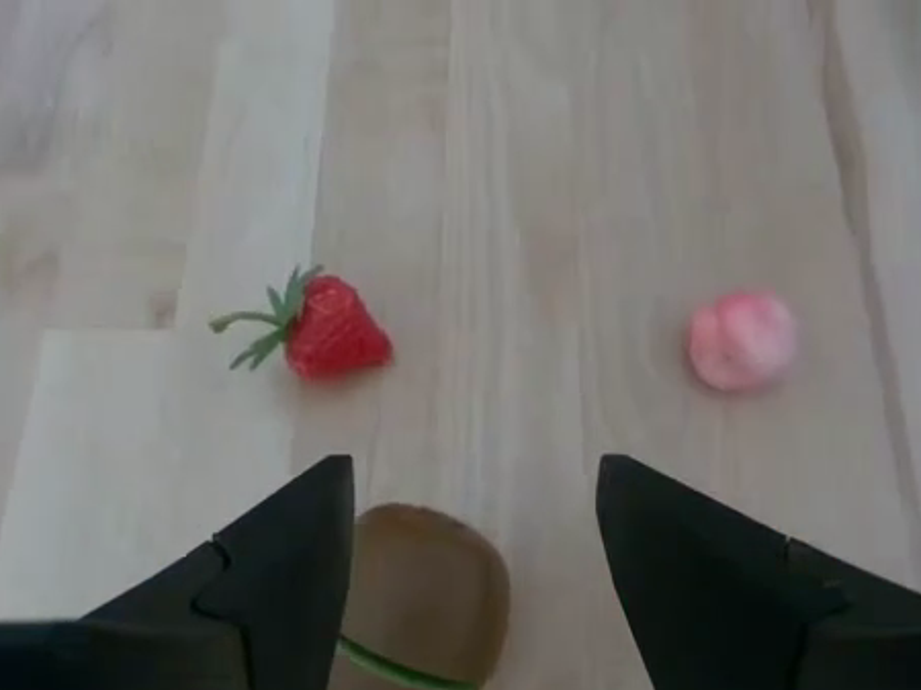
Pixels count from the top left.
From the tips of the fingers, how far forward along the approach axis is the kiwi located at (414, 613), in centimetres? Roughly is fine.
I'd say 3 cm.

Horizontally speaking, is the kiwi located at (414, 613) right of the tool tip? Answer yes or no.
No

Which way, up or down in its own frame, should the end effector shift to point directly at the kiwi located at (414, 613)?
Move the gripper down.

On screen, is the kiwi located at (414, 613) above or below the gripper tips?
In the frame, the kiwi located at (414, 613) is below the gripper tips.

